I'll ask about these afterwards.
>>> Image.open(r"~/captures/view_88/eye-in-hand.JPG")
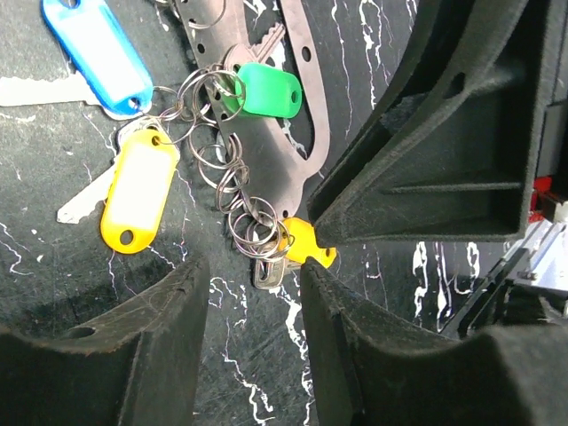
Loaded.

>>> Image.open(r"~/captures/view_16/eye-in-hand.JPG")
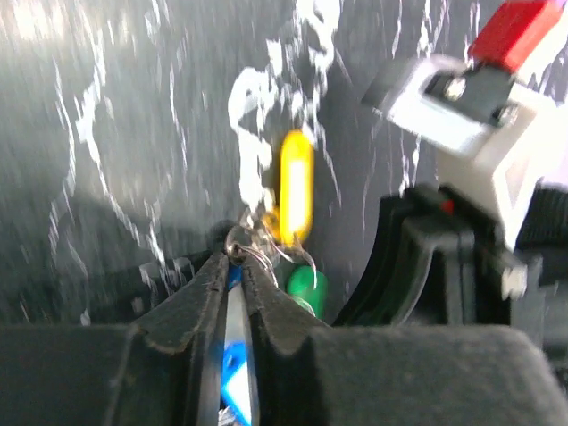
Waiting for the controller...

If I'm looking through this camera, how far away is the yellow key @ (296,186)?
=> It's 15.9 centimetres away.
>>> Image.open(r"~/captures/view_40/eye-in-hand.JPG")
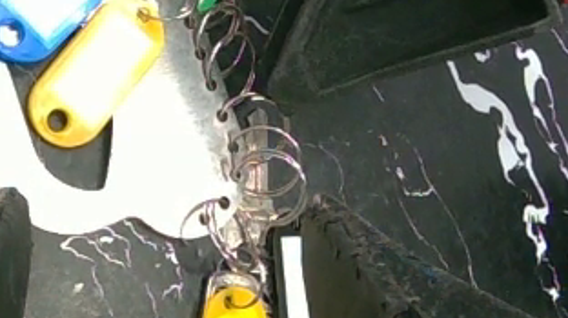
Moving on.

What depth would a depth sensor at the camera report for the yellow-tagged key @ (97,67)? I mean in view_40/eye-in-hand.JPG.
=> I'd estimate 21.4 centimetres.
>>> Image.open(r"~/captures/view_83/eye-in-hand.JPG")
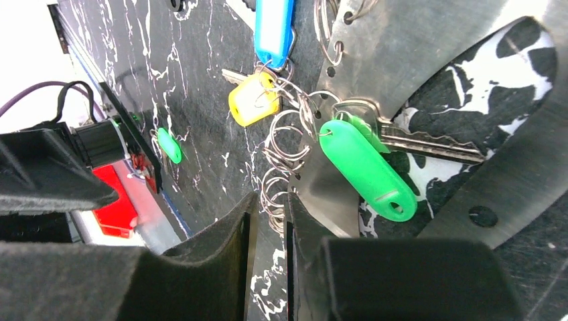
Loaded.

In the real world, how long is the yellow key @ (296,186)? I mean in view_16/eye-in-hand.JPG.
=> Approximately 4.9 centimetres.
